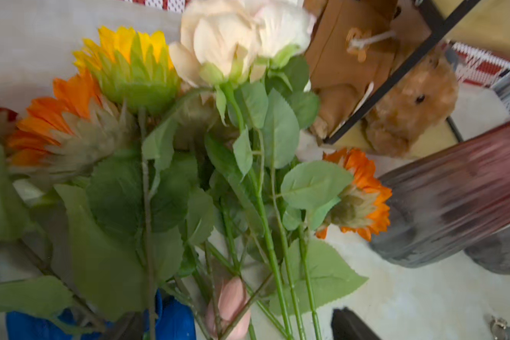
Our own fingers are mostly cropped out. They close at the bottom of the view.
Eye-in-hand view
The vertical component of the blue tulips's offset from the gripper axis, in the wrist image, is 8.5 cm down.
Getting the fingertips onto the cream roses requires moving 0.5 cm to the right, 9.3 cm up and 15.2 cm forward.
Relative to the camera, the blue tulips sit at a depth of 18.4 cm.
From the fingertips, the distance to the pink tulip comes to 11.2 cm.
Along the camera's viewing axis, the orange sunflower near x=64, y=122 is 16.8 cm out.
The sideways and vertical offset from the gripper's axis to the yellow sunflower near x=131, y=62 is 7.5 cm to the left and 7.4 cm up.
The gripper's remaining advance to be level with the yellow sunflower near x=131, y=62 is 13.8 cm.
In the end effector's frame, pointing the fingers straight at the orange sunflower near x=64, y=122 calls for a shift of 11.3 cm to the left and 4.2 cm up.
